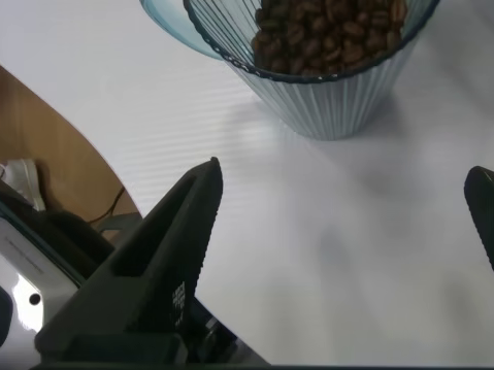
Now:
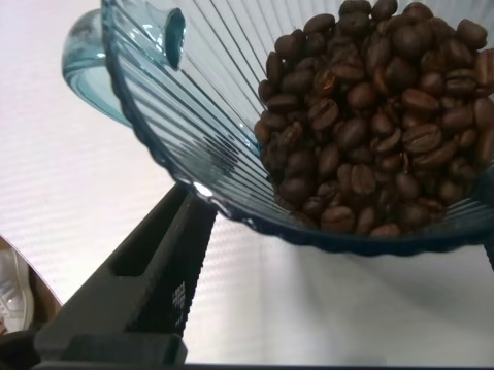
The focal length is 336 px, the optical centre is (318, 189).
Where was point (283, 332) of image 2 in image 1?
[265, 192]
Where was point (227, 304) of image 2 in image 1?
[228, 172]
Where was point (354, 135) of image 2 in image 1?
[312, 49]
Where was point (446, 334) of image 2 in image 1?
[374, 199]
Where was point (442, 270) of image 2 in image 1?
[378, 157]
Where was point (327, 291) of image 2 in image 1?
[297, 166]
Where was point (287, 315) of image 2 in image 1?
[269, 181]
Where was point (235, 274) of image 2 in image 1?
[234, 152]
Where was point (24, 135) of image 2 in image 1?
[74, 40]
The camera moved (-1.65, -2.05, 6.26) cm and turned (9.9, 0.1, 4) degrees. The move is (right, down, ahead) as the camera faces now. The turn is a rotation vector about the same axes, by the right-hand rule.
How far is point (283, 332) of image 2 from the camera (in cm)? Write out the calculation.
In image 1: (265, 192)
Lens distortion: small
With the camera's turn undone = (265, 192) rotated by (-9.9, -0.1, -4) degrees = (266, 255)
Parallax in y = 255 - 332 = -77 px
Pixels from centre = 255 - 189 = 66 px
Depth = (focal length * move down - pixels from centre * move ahead) / parallax = (336 * (-2.05) - 66 * 6.26) / (-77) = (-688.8 - 413.16) / (-77) = -1101.96 / (-77) = 14.3 cm
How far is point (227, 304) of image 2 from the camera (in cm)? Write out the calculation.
In image 1: (228, 172)
Lens distortion: small
With the camera's turn undone = (228, 172) rotated by (-9.9, -0.1, -4) degrees = (228, 237)
Parallax in y = 237 - 304 = -67 px
Pixels from centre = 237 - 189 = 48 px
Depth = (focal length * move down - pixels from centre * move ahead) / parallax = (336 * (-2.05) - 48 * 6.26) / (-67) = (-688.8 - 300.48) / (-67) = -989.28 / (-67) = 14.8 cm
